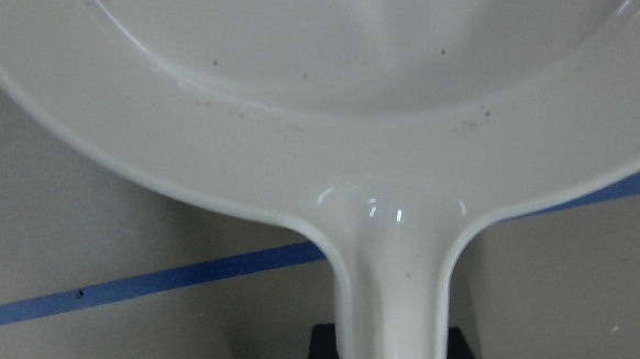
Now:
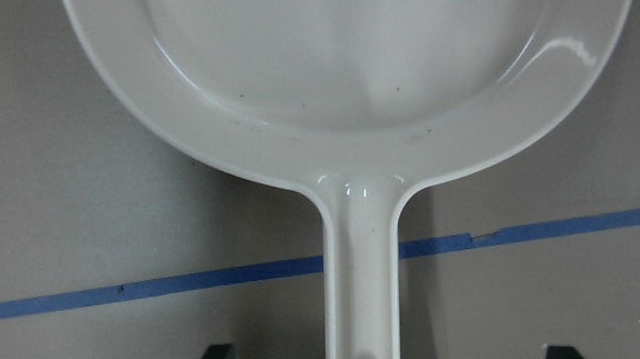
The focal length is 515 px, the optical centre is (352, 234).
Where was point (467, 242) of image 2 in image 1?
hidden
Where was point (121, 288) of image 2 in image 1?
[80, 292]
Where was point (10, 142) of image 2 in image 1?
out of view
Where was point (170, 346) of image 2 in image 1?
[153, 355]
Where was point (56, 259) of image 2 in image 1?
out of view
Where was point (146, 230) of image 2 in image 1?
[101, 220]
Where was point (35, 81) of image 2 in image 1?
out of view
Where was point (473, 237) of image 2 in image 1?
hidden
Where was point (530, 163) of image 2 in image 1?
hidden
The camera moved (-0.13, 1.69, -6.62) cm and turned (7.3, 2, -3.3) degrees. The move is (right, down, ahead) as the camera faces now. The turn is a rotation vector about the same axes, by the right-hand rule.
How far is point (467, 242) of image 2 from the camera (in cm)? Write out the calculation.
Match in image 1: hidden, so can't triangulate
Depth by eye ≈ 28.5 cm
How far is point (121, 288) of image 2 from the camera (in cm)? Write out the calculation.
Match in image 1: (80, 292)
Lens distortion: small
Corrected for the turn = (80, 292) rotated by (-7.3, -2, 3.3) degrees = (45, 344)
Parallax in x = 45 - 121 = -76 px
Pixels from centre = 45 - 352 = -307 px
Depth = (focal length × move right - pixels from centre × move ahead) / parallax = (515 × (-0.13) - (-307) × (-6.62)) / (-76) = (-66.95 - 2032.34) / (-76) = -2099.29 / (-76) = 27.6 cm
